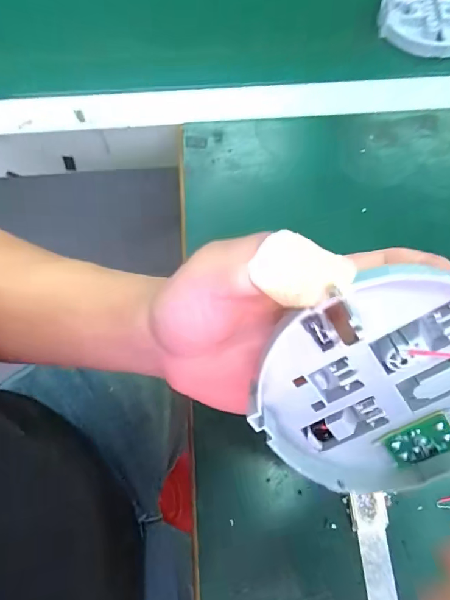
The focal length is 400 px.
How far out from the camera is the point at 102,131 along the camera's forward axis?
0.371 meters

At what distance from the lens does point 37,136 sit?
14.65 inches

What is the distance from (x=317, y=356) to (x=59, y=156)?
1.160ft

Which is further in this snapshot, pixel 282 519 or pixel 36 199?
pixel 36 199

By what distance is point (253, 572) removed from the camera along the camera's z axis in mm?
253

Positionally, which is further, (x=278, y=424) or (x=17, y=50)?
(x=17, y=50)

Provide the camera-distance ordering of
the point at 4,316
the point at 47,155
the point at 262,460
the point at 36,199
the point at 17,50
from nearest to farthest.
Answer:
the point at 4,316, the point at 262,460, the point at 47,155, the point at 36,199, the point at 17,50

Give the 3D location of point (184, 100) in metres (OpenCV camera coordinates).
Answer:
(-0.038, -0.191, 0.385)

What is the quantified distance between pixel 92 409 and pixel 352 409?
0.329m

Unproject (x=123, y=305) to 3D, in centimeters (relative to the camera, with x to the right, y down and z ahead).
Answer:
(-5.5, 0.3, 21.9)

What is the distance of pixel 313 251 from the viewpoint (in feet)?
0.453

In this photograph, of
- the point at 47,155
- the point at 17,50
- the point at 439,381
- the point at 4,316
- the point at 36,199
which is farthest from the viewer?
the point at 17,50

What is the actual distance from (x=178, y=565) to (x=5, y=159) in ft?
1.460

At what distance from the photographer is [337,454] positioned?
183mm

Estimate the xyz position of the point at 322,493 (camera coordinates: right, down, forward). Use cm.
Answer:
(6.5, 13.0, 26.0)

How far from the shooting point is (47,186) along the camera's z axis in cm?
43.5

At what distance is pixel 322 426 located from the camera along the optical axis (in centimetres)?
17.6

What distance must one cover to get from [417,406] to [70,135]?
1.194 ft

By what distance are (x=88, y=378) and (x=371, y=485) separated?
0.324 meters

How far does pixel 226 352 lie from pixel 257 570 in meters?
0.166

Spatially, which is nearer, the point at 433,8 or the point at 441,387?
the point at 441,387

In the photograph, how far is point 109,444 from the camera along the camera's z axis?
0.427 metres

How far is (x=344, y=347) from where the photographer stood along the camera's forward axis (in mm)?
158
